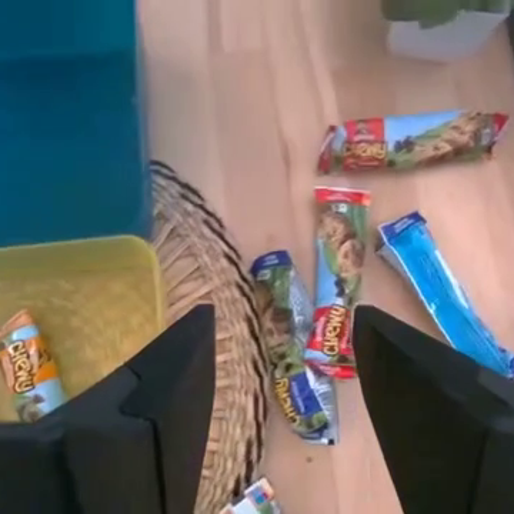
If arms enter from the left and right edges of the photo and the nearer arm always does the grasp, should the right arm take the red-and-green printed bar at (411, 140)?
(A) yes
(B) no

(A)

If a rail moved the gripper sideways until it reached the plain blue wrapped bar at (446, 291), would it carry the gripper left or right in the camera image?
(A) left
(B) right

(B)

